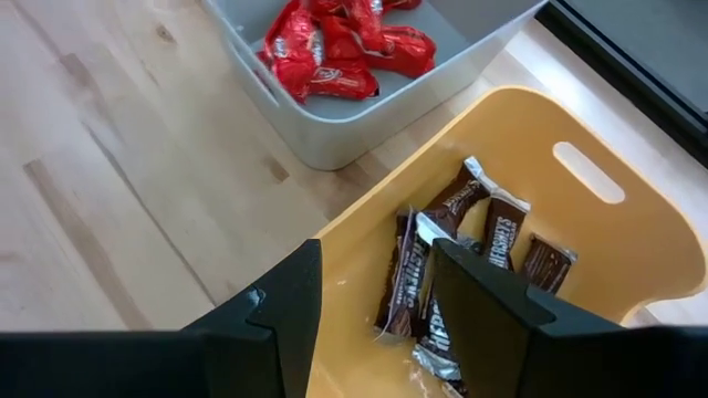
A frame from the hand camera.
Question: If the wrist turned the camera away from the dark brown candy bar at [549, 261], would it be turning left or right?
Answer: left

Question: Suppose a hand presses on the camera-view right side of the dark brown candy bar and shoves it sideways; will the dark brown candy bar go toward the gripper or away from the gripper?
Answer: toward the gripper

